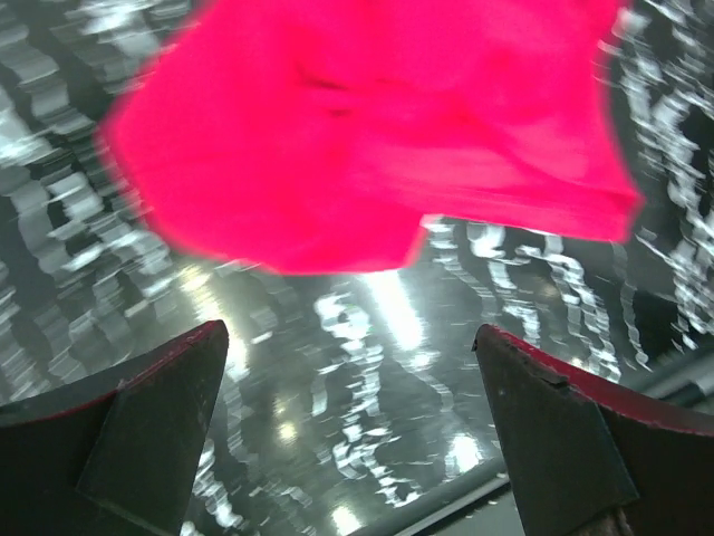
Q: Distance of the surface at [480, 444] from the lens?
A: 38.3 cm.
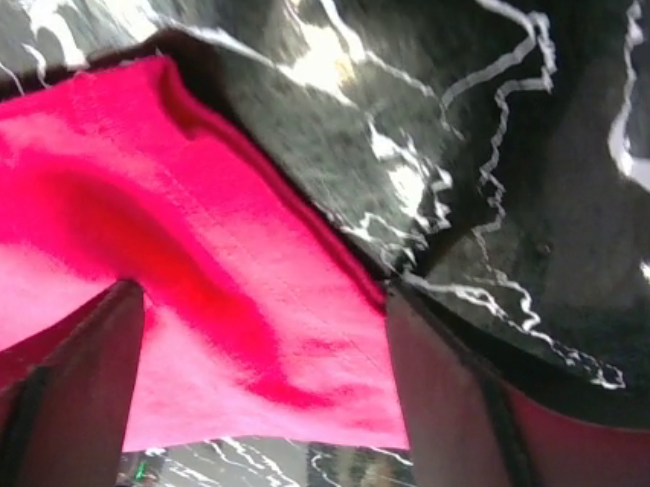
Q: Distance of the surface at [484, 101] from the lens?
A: 10.2 cm.
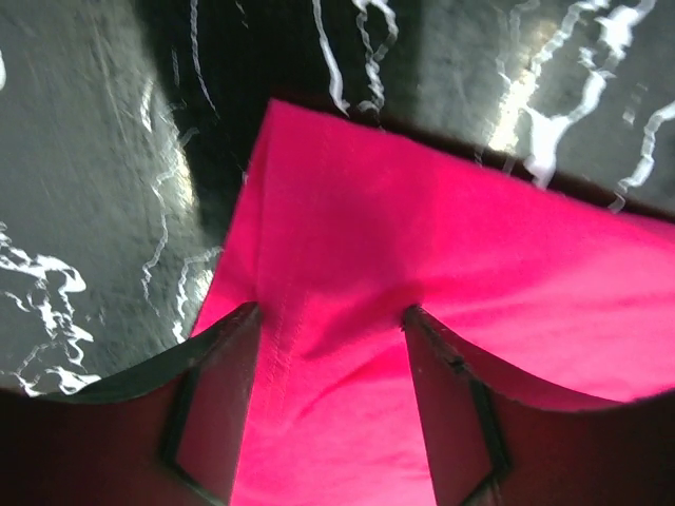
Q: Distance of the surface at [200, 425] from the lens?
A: 8.1 cm.
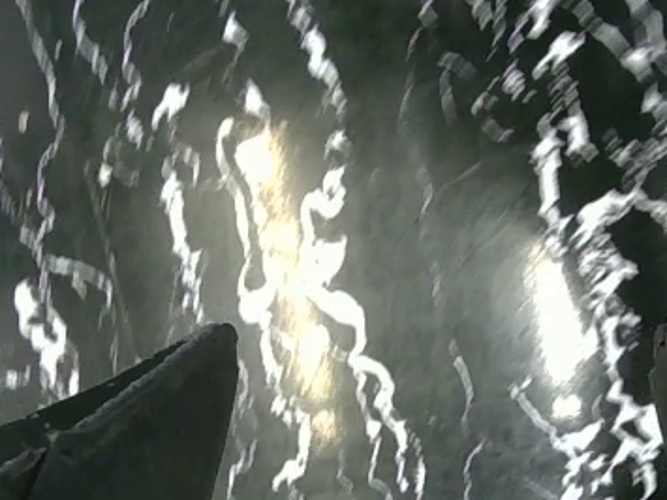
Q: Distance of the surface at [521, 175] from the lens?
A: 34.3 cm.
